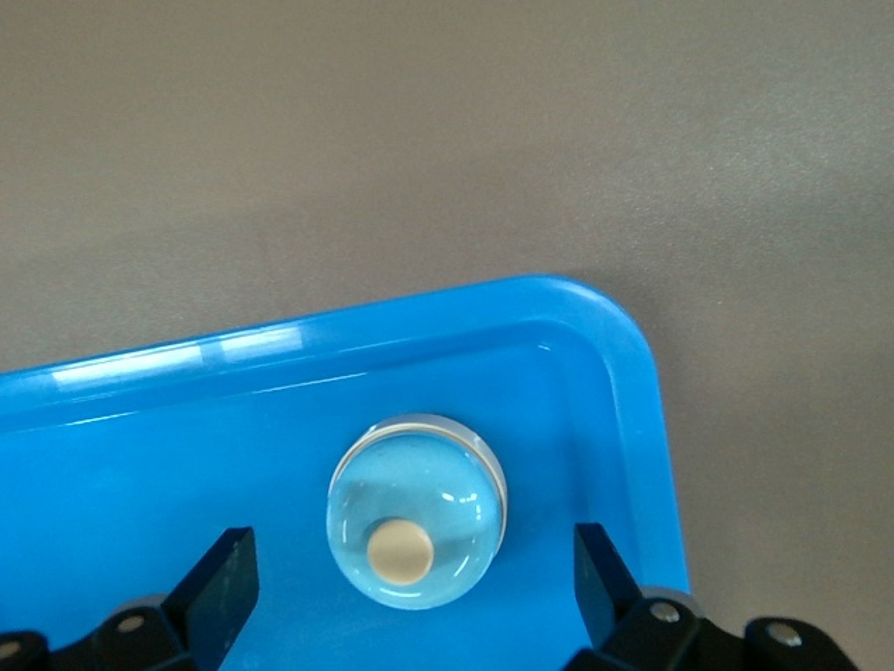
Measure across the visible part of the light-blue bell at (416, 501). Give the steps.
Real span ≈ 6.3 cm
Edges: (416, 414), (416, 610)
Span in the image = 610 - 414 = 196 px
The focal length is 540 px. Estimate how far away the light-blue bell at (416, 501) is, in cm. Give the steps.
Depth = focal length × real span / span in the image = 540 × 6.3 / 196 = 17.4 cm
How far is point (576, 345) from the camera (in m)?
0.173
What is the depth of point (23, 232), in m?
0.211
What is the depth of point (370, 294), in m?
0.199
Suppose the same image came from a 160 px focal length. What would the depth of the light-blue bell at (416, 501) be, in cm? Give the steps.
Depth = focal length × real span / span in the image = 160 × 6.3 / 196 = 5.1 cm
